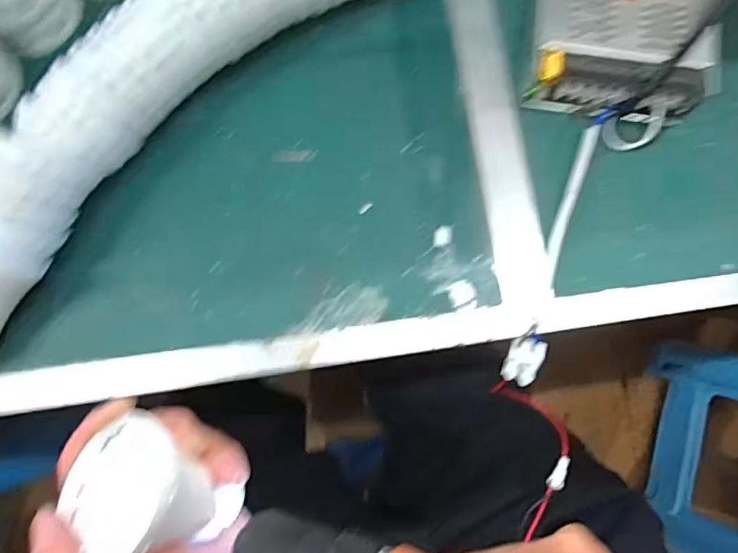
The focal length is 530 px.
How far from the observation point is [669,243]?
350mm

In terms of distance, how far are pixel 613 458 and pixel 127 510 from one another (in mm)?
1017

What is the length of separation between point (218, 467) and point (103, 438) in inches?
2.28

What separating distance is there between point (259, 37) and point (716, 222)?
1.134 feet

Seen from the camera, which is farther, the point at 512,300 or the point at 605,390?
the point at 605,390

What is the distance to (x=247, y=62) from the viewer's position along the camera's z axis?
386 mm

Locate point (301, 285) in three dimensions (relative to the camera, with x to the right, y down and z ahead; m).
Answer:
(-0.045, 0.005, 0.365)

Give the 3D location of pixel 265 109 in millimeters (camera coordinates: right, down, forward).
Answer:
(-75, -124, 386)

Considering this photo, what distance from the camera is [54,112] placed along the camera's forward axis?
0.33 meters

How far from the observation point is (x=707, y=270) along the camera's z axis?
13.68 inches

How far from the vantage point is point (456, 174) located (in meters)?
0.37

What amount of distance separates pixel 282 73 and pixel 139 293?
0.613ft

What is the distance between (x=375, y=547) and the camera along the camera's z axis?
23.5 centimetres

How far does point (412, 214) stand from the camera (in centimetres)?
36.6

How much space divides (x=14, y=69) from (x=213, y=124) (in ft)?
0.52

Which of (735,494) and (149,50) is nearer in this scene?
(149,50)

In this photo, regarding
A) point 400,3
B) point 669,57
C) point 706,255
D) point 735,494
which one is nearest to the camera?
point 669,57

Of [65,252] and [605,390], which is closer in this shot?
[65,252]

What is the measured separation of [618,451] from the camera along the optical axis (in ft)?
3.45

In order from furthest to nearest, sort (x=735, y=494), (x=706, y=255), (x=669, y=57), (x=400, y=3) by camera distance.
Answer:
(x=735, y=494), (x=400, y=3), (x=706, y=255), (x=669, y=57)

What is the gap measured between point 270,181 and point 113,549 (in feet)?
0.76

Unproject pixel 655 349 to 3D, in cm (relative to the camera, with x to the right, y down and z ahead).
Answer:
(58.6, 14.6, 105.5)

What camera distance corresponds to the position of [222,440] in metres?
0.30
